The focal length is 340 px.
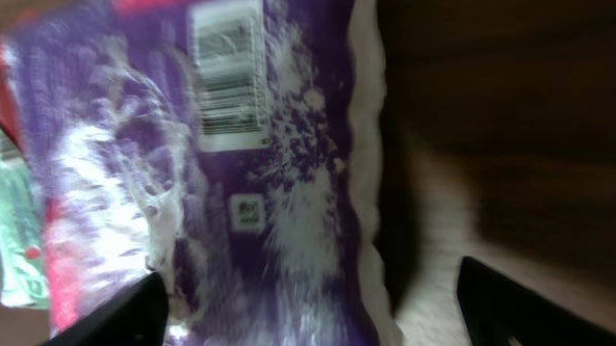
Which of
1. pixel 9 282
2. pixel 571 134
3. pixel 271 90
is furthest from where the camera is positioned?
pixel 9 282

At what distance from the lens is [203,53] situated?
7.4 cm

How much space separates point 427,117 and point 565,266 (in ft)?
0.193

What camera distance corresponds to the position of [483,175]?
0.104 m

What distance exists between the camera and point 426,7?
0.103 metres

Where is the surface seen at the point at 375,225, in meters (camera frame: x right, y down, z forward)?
(0.024, 0.019, 0.121)

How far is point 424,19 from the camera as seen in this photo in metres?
0.104

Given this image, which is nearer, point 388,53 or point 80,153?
point 80,153

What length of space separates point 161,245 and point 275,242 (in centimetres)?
3.0

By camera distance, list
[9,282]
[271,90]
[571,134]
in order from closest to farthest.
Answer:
[271,90] → [571,134] → [9,282]

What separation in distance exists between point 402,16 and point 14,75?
12.5 centimetres

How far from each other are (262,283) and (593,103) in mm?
97

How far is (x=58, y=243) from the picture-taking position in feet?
0.344

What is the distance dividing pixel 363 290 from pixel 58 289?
0.102m

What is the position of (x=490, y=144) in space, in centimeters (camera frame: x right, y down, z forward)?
(5.5, -0.8, 10.2)

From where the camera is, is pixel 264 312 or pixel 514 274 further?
pixel 514 274

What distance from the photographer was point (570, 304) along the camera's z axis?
100 millimetres

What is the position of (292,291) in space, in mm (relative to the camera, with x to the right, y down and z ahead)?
(-3, 26, 75)

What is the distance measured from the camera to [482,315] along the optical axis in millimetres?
84

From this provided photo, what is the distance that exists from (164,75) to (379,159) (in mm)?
71

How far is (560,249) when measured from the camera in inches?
3.88

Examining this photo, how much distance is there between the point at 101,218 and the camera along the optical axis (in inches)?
3.57

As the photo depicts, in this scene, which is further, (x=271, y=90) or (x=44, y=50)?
(x=44, y=50)
